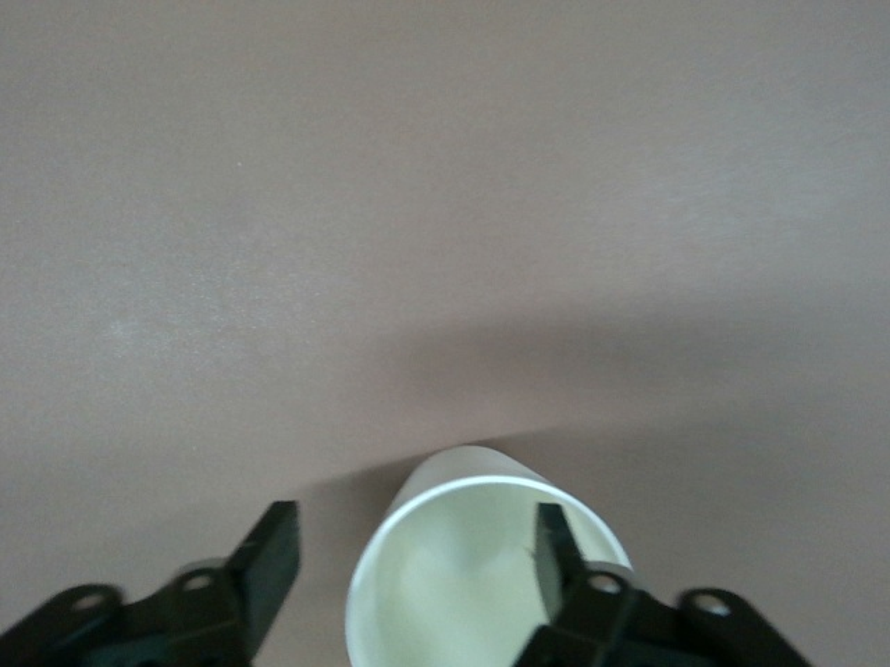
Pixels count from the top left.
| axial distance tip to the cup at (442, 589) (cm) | 4.0 |
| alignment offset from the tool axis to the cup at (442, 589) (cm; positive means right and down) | [0.8, 3.8] |
